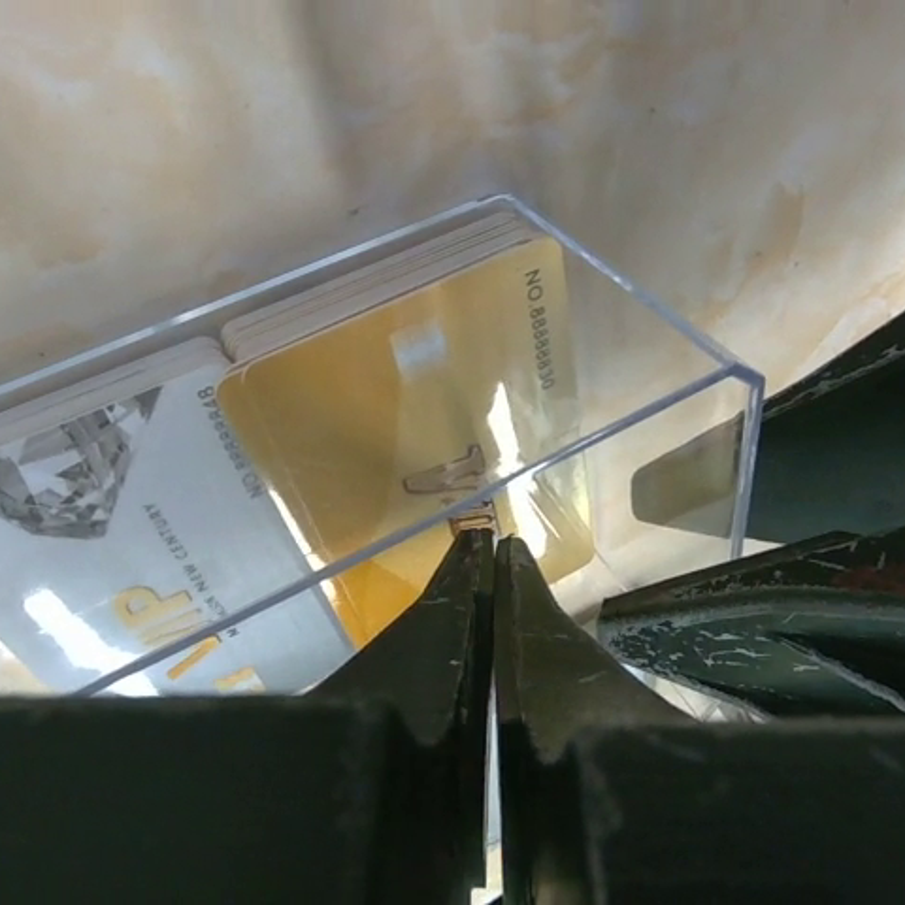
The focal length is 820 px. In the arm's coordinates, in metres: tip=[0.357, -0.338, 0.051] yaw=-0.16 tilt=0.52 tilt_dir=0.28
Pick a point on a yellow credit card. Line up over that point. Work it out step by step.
Yellow credit card: at (413, 404)
Where the gripper would land: (467, 526)
Offset right in the picture ≈ -0.009 m
Offset up in the picture ≈ 0.031 m
Picture right, in the arm's axes = (cos(yaw), sin(yaw)) = (cos(-0.16), sin(-0.16)) = (0.987, -0.159)
Picture up, in the arm's axes = (-sin(yaw), cos(yaw)) = (0.159, 0.987)
Move = offset right * picture right + offset up * picture up = -0.009 * (0.987, -0.159) + 0.031 * (0.159, 0.987) = (-0.004, 0.032) m
Target = tip + move = (0.357, -0.338) + (-0.004, 0.032) = (0.353, -0.306) m
Length of the move = sqrt((-0.004)^2 + 0.032^2) = 0.032 m
Lined up already (within 0.02 m)? 0.032 >= 0.02, so no
